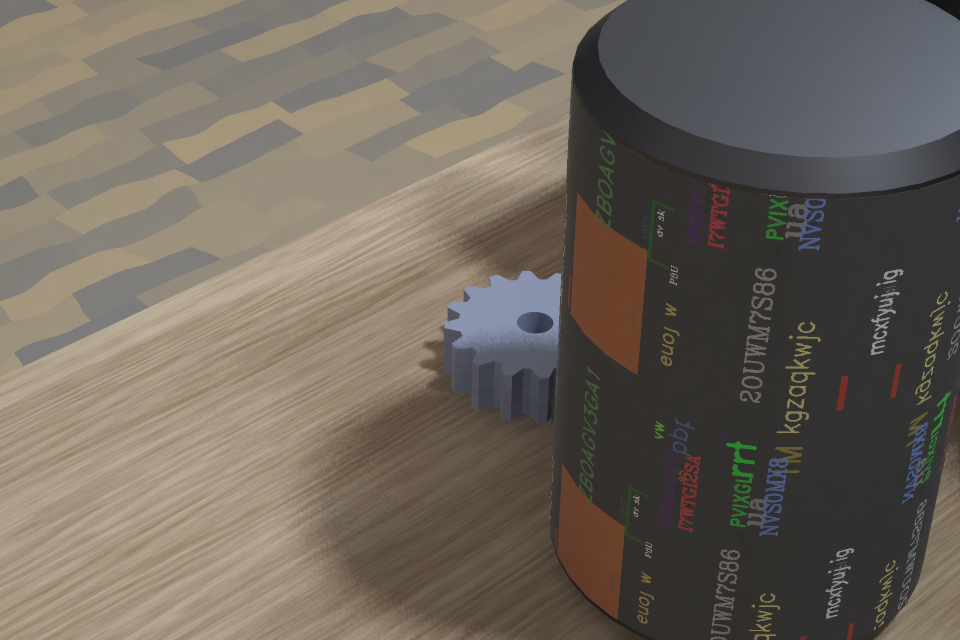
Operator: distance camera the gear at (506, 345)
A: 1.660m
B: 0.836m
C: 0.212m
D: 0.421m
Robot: D
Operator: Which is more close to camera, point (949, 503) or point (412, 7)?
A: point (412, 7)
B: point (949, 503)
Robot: B
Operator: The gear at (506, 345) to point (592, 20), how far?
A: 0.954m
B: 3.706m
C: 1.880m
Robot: C
